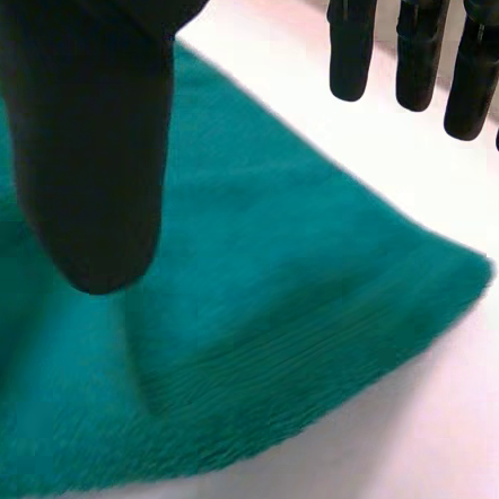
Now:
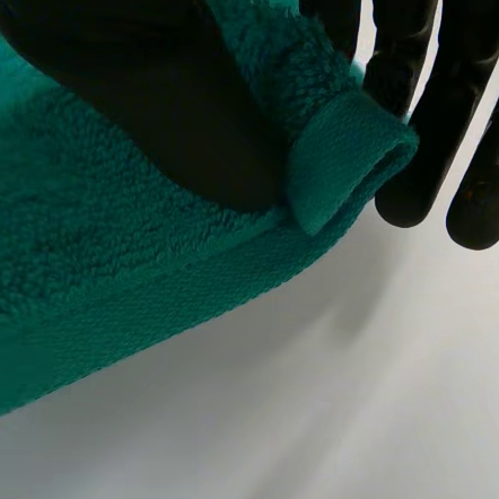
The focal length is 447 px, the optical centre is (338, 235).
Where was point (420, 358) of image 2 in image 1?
out of view
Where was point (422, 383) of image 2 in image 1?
out of view
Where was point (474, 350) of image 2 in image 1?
out of view
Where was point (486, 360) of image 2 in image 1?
out of view
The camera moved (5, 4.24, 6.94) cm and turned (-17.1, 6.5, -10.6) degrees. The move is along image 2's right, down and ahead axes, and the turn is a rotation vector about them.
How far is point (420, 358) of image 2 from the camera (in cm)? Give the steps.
Match in image 1: out of view, so can't triangulate
Depth: about 19.8 cm
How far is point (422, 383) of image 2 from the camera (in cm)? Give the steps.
Match in image 1: out of view, so can't triangulate
Depth: about 19.3 cm
